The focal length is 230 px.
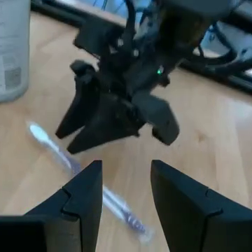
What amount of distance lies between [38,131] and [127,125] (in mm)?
117

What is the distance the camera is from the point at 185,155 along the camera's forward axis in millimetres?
349

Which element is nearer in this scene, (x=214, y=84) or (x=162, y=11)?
(x=162, y=11)

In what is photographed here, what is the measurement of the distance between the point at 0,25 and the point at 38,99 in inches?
4.77

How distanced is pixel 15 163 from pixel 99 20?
182mm

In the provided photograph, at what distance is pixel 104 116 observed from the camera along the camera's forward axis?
0.782 ft

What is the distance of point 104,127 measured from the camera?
0.804 ft

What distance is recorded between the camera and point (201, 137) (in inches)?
15.41

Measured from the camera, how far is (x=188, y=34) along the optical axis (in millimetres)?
225

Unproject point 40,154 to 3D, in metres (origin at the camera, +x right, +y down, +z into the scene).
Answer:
(-0.106, 0.036, 0.271)

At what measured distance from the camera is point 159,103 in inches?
7.88

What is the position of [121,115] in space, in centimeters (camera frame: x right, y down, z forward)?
(-0.5, -1.1, 23.2)

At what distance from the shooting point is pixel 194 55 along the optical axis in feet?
1.887

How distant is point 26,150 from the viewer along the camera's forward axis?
0.884ft

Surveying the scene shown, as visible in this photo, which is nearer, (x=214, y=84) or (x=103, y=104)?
(x=103, y=104)

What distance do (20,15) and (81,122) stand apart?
5.66 inches

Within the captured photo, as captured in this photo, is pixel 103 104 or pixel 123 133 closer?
pixel 103 104
